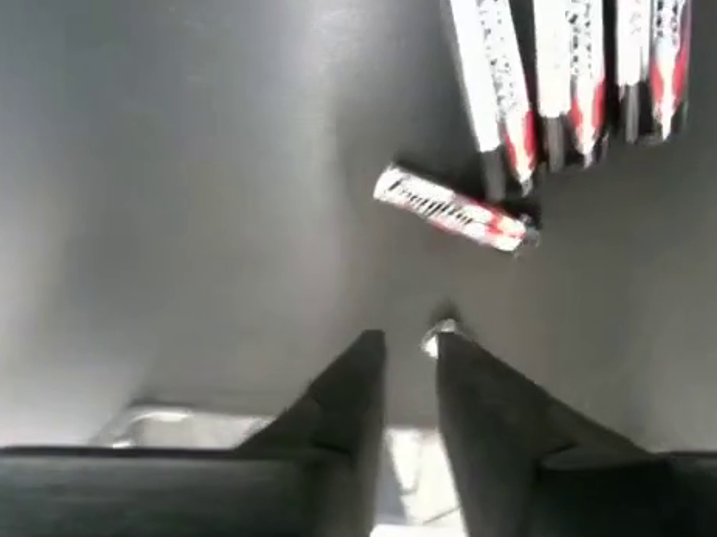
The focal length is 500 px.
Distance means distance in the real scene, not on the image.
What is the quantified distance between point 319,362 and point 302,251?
0.044 m

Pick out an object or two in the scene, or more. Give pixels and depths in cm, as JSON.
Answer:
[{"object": "batteries", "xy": [570, 65], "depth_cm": 10.5}]

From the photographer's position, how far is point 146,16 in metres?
0.131

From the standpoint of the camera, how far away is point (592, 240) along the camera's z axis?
0.132m

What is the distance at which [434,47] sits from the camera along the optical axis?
11.8cm

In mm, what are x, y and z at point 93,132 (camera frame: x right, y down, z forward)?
(-80, -41, 152)

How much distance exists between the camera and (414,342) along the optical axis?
162 mm

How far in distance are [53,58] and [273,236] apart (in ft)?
0.261

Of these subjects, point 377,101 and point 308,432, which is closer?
point 308,432

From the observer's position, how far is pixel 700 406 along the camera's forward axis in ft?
0.491

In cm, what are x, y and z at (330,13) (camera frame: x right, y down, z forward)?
(-0.7, -6.1, 12.0)

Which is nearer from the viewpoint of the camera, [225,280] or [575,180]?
[575,180]

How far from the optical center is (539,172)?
0.409 ft

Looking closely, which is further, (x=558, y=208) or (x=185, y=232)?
(x=185, y=232)

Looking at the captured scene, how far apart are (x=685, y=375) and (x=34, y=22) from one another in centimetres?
21.1

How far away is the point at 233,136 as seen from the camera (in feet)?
0.466

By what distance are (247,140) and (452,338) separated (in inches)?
3.23

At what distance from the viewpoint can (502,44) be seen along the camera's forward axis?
0.106 m
